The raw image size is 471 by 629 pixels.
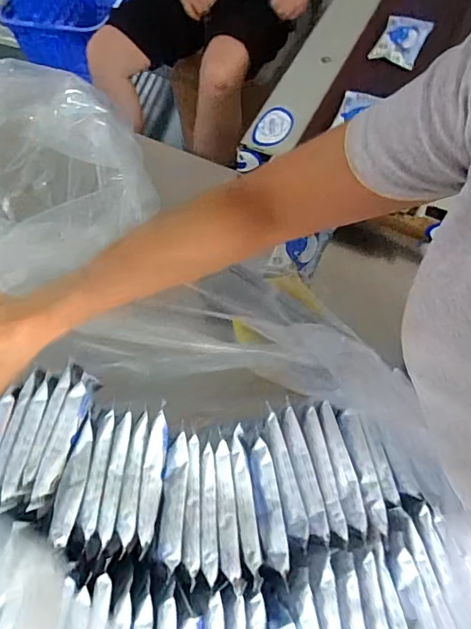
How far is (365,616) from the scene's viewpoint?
418 millimetres

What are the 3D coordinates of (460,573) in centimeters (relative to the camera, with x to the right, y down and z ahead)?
(19.0, 21.8, 42.9)

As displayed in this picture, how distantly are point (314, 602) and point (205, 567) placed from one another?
9.7cm

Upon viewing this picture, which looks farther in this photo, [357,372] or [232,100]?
[232,100]

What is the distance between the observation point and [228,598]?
427 millimetres

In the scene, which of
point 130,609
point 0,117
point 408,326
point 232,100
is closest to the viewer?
point 408,326

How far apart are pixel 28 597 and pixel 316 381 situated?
0.338 m

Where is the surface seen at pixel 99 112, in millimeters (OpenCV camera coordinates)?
(-257, -382, 803)

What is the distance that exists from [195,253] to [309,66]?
0.906 metres

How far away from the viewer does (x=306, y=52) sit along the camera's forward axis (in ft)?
3.398

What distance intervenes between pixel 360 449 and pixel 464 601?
0.443 feet

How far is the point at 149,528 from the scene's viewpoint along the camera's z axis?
0.448 m

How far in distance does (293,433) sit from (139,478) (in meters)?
0.159

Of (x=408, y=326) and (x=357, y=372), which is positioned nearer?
(x=408, y=326)

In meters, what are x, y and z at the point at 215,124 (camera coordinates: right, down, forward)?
(-0.054, -0.513, 1.177)

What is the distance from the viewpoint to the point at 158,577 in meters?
0.451

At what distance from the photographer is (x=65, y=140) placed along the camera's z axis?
33.61 inches

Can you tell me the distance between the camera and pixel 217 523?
44.6 cm

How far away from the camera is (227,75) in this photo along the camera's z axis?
3.527 feet

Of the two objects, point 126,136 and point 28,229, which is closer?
point 28,229

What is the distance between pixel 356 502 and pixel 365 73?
743 millimetres

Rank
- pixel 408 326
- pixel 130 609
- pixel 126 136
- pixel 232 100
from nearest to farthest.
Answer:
pixel 408 326 → pixel 130 609 → pixel 126 136 → pixel 232 100

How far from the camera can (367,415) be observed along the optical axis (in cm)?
48.6
